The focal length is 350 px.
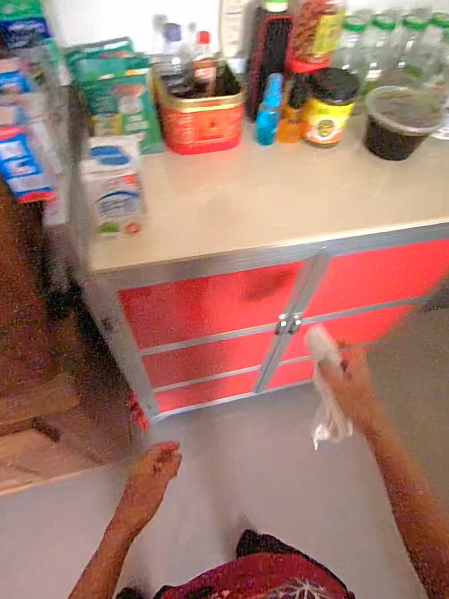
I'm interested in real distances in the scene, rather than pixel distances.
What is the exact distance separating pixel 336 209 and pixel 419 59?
0.32m

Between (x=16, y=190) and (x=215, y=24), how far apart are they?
0.51 m

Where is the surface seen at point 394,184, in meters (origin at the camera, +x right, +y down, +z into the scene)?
(0.366, -0.246, 0.743)

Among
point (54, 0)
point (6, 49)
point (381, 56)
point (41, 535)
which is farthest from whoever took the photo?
point (41, 535)

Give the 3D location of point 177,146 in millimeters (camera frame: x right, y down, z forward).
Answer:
(-87, -283, 642)

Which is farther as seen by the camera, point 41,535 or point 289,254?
point 41,535

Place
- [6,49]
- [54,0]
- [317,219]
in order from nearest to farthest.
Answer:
[6,49] < [54,0] < [317,219]

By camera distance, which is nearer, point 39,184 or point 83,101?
point 39,184

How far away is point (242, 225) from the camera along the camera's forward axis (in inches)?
35.65

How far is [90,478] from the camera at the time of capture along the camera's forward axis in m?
1.43

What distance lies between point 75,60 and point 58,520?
153.8cm

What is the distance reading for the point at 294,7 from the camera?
587 mm

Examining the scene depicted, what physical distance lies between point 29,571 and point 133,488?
4.089 ft

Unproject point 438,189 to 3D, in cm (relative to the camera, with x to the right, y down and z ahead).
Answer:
(45.2, -23.3, 72.9)

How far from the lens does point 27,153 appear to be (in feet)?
1.25

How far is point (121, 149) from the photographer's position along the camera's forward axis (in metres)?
0.46

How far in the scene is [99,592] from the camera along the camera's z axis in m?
0.39

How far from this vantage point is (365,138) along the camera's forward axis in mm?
689

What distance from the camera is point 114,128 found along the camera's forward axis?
62.3 centimetres

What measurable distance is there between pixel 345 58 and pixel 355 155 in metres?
0.18

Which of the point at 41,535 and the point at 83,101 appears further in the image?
the point at 41,535

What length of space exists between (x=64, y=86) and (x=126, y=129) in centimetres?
11.2

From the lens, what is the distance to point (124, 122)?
0.63 metres
